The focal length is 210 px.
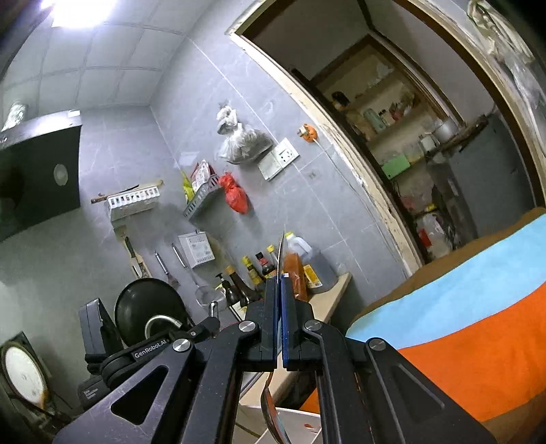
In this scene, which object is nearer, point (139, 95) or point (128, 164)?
point (128, 164)

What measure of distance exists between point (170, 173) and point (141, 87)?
2.349ft

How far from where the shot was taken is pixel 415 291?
341 mm

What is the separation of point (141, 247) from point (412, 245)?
3.560 ft

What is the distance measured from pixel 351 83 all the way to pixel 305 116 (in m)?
1.513

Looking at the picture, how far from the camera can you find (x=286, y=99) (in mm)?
675

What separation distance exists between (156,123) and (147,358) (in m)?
1.484

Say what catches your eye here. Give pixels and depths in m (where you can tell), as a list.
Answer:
- bottles [263,261]: 0.895 m
- thin metal blade-like utensil [281,256]

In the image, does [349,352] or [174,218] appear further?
[174,218]

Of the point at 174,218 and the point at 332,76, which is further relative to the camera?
the point at 332,76

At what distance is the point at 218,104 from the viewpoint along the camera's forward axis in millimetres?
832

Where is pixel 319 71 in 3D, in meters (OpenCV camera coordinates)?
(0.433, -1.530, 1.569)

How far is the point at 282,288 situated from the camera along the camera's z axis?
0.366ft

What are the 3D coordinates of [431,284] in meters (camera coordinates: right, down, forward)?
(0.304, 0.105, 0.313)

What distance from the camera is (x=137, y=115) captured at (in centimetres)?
102.9

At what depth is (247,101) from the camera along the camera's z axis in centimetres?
75.1

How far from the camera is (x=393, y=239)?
63.5 cm

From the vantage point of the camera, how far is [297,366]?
2.64 inches
